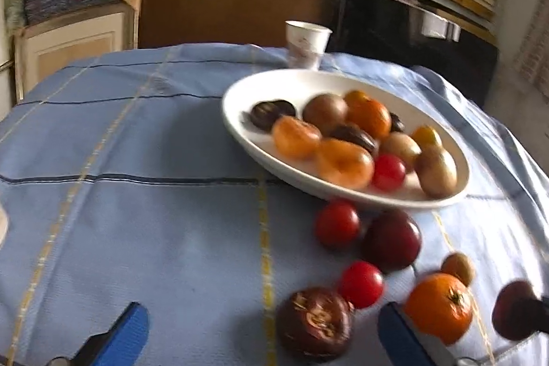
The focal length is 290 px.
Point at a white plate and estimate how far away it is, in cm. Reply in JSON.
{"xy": [294, 85], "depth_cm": 32.7}
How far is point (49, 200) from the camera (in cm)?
19.4
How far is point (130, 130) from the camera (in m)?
0.268
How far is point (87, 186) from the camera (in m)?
0.209
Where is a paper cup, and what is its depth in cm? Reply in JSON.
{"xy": [307, 39], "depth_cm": 38.3}
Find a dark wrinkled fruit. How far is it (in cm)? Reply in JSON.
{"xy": [314, 320], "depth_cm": 13.7}
